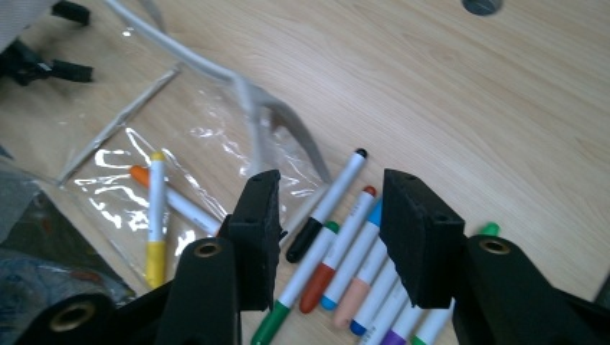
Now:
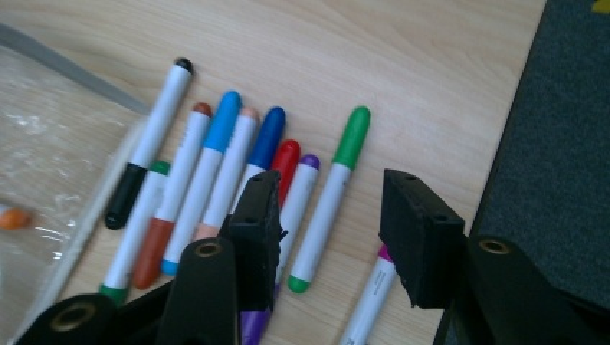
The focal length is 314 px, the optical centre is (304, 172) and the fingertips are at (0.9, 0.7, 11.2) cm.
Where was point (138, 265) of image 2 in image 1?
[305, 294]
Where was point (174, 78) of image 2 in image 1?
[355, 162]
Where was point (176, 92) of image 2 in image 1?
[353, 173]
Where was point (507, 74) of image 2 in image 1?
out of view
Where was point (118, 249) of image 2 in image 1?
[292, 278]
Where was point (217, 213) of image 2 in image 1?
[371, 274]
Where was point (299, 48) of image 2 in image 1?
[449, 161]
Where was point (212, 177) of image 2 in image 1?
[370, 245]
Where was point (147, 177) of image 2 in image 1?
[321, 231]
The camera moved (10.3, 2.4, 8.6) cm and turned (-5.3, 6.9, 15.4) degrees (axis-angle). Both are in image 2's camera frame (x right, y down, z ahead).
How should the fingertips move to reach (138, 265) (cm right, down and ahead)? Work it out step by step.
In image 1: (305, 294)
Lens distortion: small
With the camera's turn undone = (305, 294) rotated by (5.3, -6.9, -15.4) degrees = (296, 263)
Parallax in x = 296 - 138 = 158 px
Pixels from centre = 296 - 304 = -8 px
Depth = (focal length * move right - pixels from centre * move ahead) / parallax = (314 * 10.3 - (-8) * 8.6) / 158 = (3234.2 - (-68.8)) / 158 = 3303 / 158 = 20.9 cm
Right of the camera = (x - centre x) * depth / focal length = (138 - 304) * 20.9 / 314 = -11.0 cm
Down from the camera = (y - centre y) * depth / focal length = (265 - 172) * 20.9 / 314 = 6.2 cm
Offset = (right, down, depth) - fingertips = (-11.0, 6.2, 20.9) - (0.9, 0.7, 11.2) = (-11.9, 5.5, 9.7) cm
Between the fingers? no
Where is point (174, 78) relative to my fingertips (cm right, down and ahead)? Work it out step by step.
In image 1: (355, 162)
Lens distortion: small
With the camera's turn undone = (355, 162) rotated by (5.3, -6.9, -15.4) degrees = (309, 125)
Parallax in x = 309 - 174 = 135 px
Pixels from centre = 309 - 304 = 5 px
Depth = (focal length * move right - pixels from centre * move ahead) / parallax = (314 * 10.3 - 5 * 8.6) / 135 = (3234.2 - 43) / 135 = 3191.2 / 135 = 23.6 cm
Right of the camera = (x - centre x) * depth / focal length = (174 - 304) * 23.6 / 314 = -9.8 cm
Down from the camera = (y - centre y) * depth / focal length = (78 - 172) * 23.6 / 314 = -7.1 cm
Offset = (right, down, depth) - fingertips = (-9.8, -7.1, 23.6) - (0.9, 0.7, 11.2) = (-10.7, -7.8, 12.4) cm
Between the fingers? no
